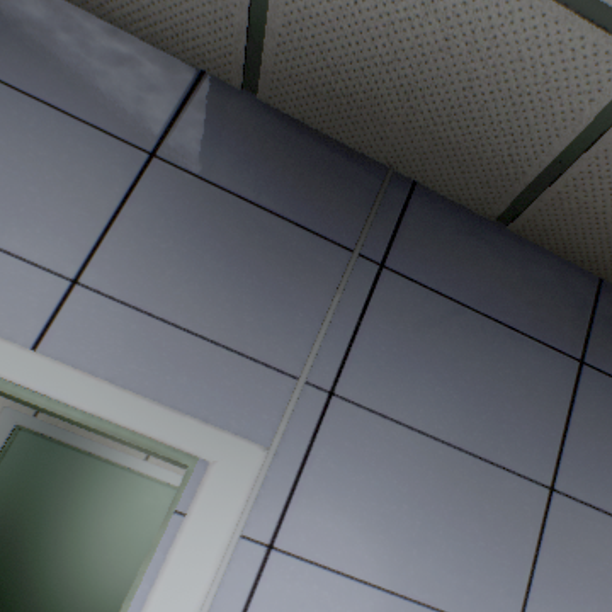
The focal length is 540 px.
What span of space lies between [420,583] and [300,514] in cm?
42

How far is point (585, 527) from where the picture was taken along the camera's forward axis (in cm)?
166

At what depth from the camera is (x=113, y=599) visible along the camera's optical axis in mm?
4081

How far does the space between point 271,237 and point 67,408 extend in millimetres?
799

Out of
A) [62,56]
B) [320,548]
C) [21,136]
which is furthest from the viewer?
[62,56]

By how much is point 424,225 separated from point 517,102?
514 mm

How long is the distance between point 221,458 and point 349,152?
1156 mm

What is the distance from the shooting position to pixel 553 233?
195cm

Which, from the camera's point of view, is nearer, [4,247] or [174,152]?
[4,247]

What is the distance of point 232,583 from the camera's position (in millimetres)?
1433

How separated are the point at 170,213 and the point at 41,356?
0.57 metres

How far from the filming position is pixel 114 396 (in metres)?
1.56

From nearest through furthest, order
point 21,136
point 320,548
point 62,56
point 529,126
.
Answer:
point 320,548 → point 529,126 → point 21,136 → point 62,56

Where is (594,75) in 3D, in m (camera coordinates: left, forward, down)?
(-0.75, 1.42, -0.58)

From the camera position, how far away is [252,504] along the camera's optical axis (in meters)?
1.50

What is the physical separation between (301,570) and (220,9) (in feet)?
5.44

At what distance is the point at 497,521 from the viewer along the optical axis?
1.62 meters

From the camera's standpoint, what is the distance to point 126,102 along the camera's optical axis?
192 cm

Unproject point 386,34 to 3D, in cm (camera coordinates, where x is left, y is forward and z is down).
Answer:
(-23, 159, -73)

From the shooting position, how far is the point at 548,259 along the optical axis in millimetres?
2015

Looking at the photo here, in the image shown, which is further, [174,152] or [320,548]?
[174,152]

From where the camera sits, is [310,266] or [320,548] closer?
[320,548]

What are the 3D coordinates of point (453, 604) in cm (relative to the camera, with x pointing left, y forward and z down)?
(-44, 150, 90)
